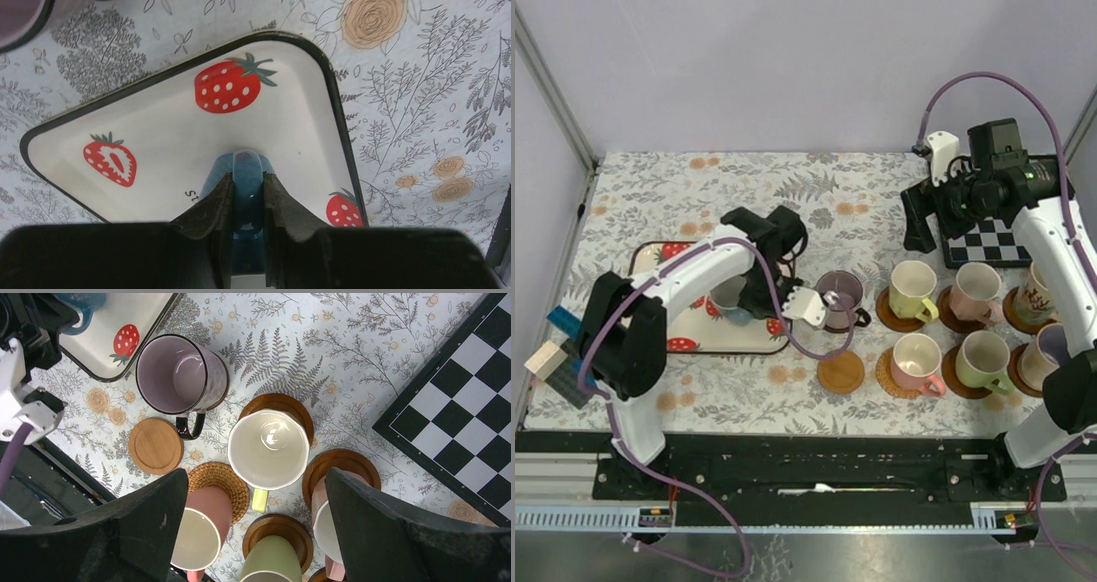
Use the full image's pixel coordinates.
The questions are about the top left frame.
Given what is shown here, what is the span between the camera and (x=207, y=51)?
177 millimetres

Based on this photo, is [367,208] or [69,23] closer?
[69,23]

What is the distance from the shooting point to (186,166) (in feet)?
0.80

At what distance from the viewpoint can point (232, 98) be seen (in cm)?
19.7

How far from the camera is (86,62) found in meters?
0.18

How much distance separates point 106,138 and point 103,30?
92 millimetres

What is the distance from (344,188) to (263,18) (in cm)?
17.9

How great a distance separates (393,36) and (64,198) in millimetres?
347

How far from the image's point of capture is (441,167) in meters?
0.25

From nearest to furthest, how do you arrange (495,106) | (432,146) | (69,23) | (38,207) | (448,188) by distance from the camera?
(69,23), (495,106), (432,146), (448,188), (38,207)

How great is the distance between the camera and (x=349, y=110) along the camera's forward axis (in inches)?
8.19

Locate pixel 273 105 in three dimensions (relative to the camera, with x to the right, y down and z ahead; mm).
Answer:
(13, -32, 201)

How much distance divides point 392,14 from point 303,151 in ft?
0.40

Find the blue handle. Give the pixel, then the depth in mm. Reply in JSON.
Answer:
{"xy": [247, 159], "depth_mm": 137}

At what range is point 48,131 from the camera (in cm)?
20.0

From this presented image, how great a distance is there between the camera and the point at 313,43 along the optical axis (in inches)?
6.19

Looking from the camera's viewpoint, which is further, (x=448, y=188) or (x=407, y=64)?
(x=448, y=188)

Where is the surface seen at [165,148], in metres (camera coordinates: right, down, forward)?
(-0.081, 0.001, 0.229)
